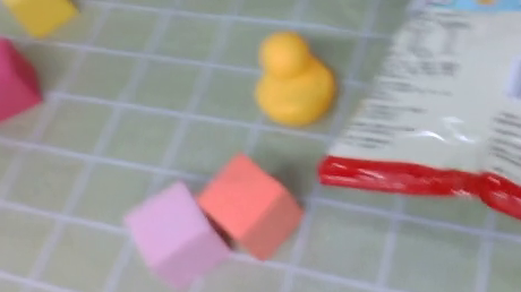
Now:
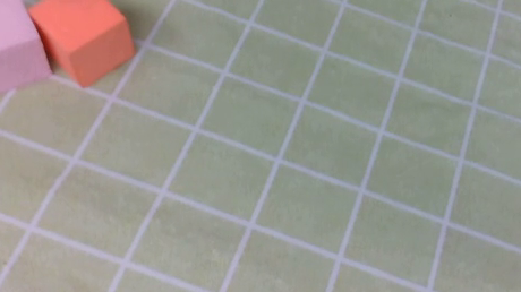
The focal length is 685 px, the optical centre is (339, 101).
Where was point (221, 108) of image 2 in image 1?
[401, 258]
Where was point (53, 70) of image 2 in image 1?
[232, 248]
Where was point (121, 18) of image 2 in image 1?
[281, 190]
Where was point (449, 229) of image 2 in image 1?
out of view
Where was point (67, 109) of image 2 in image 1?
[251, 289]
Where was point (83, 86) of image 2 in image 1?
[262, 260]
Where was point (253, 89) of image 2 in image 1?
[430, 229]
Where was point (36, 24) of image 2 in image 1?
[206, 214]
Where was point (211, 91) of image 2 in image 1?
[387, 240]
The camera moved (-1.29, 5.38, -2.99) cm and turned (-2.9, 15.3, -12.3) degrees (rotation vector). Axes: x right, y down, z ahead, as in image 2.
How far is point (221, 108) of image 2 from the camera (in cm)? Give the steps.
In image 1: (401, 258)
Lens distortion: small
Without the rotation = (401, 258) rotated by (2.9, -15.3, 12.3) degrees = (187, 214)
Shift in y = 214 - 108 = 106 px
Pixels from centre = 214 - 101 = 113 px
Depth = (focal length · move down - pixels from centre · move ahead) / shift = (685 · 5.38 - 113 · (-2.99)) / 106 = (3685.3 - (-337.87)) / 106 = 4023.17 / 106 = 38.0 cm
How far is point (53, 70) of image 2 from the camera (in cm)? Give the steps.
In image 1: (232, 248)
Lens distortion: small
Without the rotation = (232, 248) rotated by (2.9, -15.3, 12.3) degrees = (6, 175)
Shift in y = 175 - 70 = 105 px
Pixels from centre = 175 - 101 = 74 px
Depth = (focal length · move down - pixels from centre · move ahead) / shift = (685 · 5.38 - 74 · (-2.99)) / 105 = (3685.3 - (-221.26)) / 105 = 3906.56 / 105 = 37.2 cm
